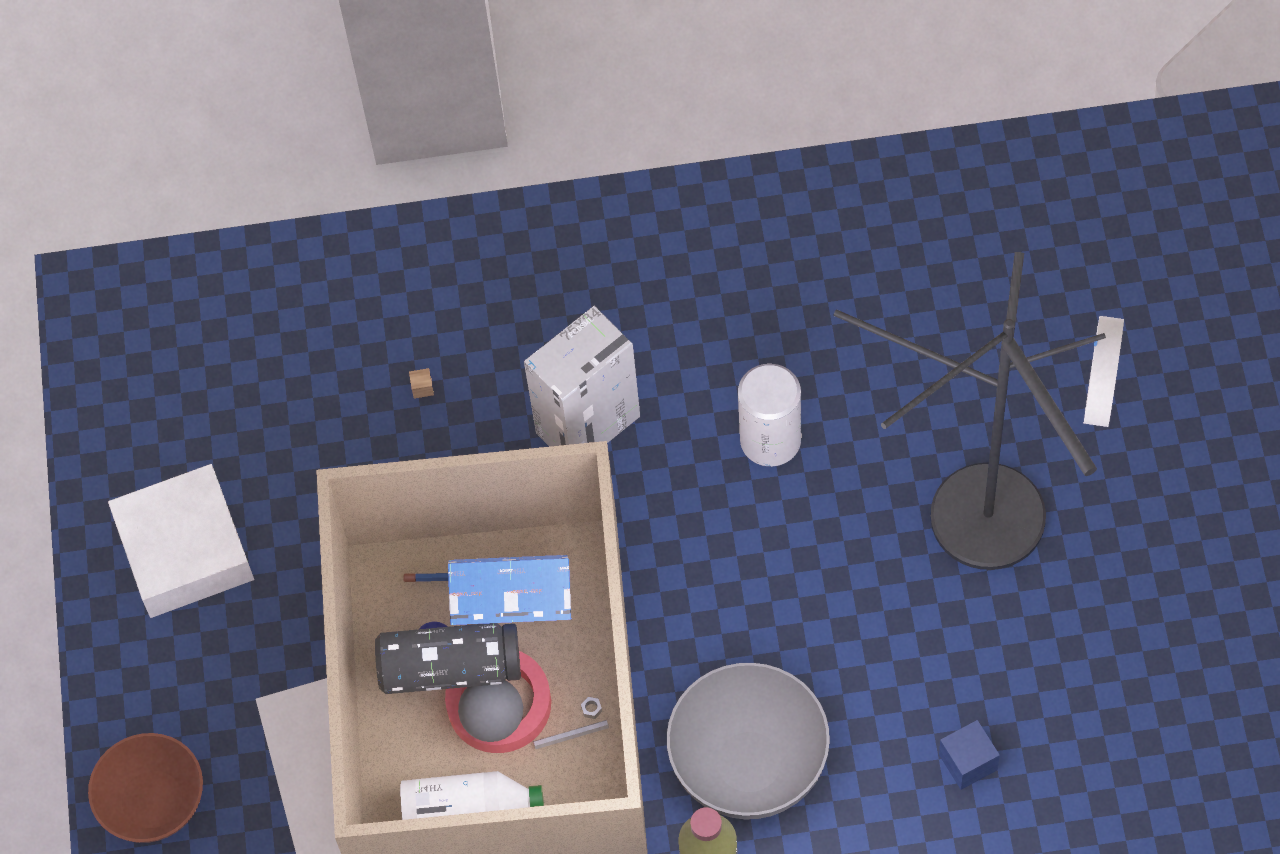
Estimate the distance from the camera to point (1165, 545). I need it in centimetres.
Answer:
358
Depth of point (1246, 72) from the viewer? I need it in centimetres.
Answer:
438
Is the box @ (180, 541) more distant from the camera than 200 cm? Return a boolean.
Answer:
True
